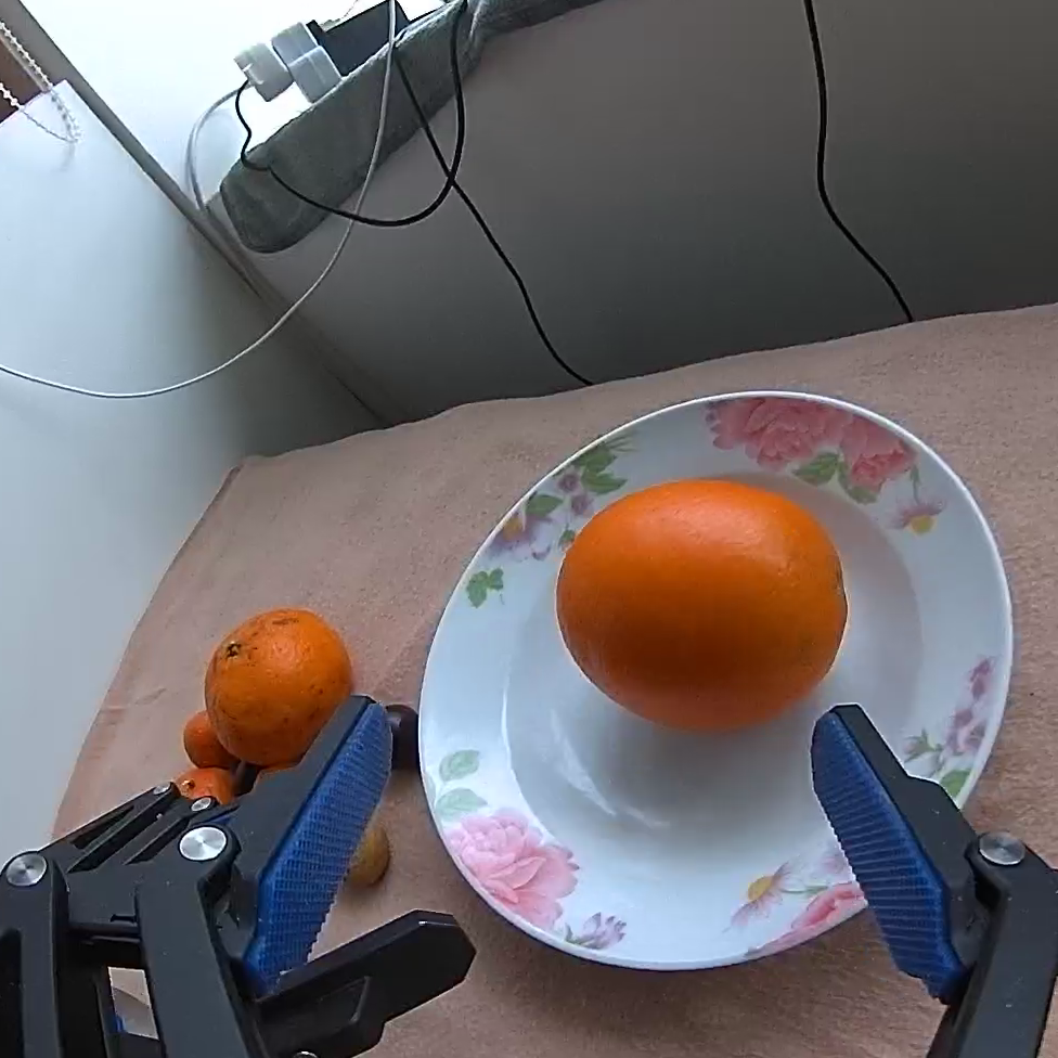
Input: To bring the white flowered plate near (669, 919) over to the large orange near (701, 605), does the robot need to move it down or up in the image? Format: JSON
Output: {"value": "up"}
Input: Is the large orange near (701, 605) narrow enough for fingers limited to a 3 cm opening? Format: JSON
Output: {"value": false}
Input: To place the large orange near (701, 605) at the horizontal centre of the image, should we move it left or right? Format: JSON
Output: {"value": "left"}
